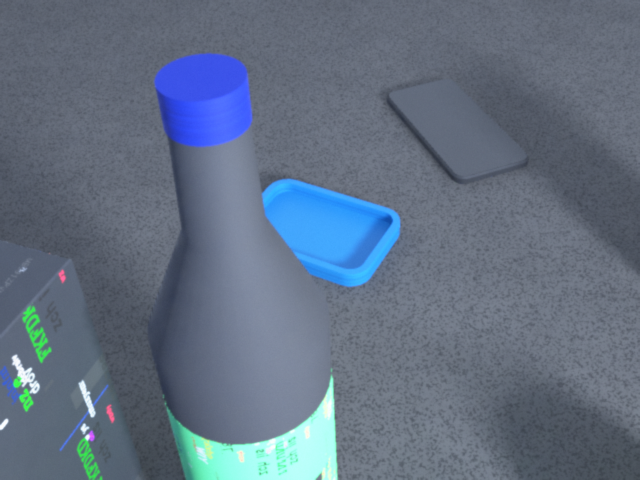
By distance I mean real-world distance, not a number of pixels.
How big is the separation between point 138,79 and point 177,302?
594mm

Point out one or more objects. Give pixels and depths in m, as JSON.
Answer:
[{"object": "tray", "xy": [331, 230], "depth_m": 0.657}]

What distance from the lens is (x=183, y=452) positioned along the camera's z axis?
1.195 feet

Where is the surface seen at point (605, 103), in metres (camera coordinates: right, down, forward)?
(0.276, -0.132, 0.785)

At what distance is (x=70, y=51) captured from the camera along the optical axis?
0.91m

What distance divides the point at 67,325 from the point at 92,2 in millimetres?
729

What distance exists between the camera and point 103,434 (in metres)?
0.42

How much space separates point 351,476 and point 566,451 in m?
0.13

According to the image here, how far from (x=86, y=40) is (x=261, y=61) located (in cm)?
21.2

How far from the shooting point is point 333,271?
0.61 metres

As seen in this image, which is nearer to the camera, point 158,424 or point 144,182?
point 158,424

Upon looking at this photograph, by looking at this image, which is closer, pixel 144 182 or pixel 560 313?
pixel 560 313

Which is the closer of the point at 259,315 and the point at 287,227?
the point at 259,315

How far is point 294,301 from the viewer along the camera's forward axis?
315mm

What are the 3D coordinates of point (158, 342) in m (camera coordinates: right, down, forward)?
(-0.064, 0.041, 0.323)

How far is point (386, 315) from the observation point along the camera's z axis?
23.22 inches

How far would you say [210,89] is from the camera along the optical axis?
0.844ft

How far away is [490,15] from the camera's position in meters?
0.93
